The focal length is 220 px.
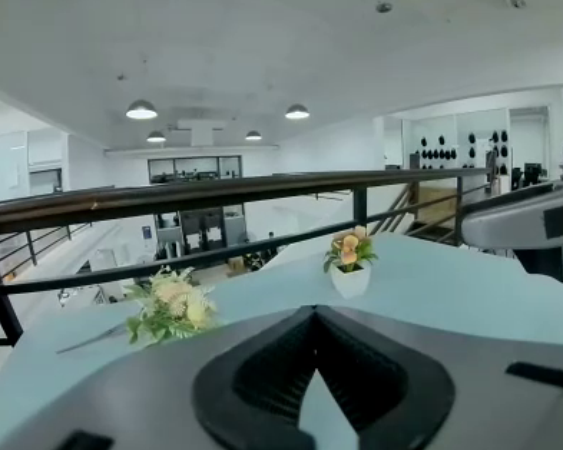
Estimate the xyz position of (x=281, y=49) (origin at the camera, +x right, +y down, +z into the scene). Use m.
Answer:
(-0.085, -3.175, 3.183)

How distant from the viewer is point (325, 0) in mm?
2008

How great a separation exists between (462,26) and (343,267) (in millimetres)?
4070

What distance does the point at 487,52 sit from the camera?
5.259 ft

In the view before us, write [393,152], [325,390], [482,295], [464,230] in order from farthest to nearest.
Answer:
[393,152] > [482,295] > [325,390] > [464,230]

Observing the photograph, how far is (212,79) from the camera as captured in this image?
402.0 centimetres

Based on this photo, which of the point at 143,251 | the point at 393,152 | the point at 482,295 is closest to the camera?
the point at 482,295

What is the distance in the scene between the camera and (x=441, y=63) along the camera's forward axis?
7.211 feet

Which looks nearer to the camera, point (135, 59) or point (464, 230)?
point (464, 230)

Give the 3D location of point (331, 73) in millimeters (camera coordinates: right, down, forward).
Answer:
(1001, -3188, 3800)

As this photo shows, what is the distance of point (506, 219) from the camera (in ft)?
0.324

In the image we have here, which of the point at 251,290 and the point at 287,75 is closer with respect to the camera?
the point at 251,290

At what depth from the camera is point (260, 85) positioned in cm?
442.4

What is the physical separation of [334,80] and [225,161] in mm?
3796

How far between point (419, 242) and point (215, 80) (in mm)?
5099

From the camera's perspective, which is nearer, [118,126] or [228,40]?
[228,40]

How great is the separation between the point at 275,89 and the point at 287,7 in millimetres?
2384

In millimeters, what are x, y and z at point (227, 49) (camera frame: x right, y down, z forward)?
(-1068, -3070, 3092)

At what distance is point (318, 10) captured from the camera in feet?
7.250

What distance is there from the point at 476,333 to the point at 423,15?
4.117 m

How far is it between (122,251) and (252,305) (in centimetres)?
648.1

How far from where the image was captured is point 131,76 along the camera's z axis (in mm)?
3187

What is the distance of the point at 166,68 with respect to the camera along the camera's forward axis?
3305mm
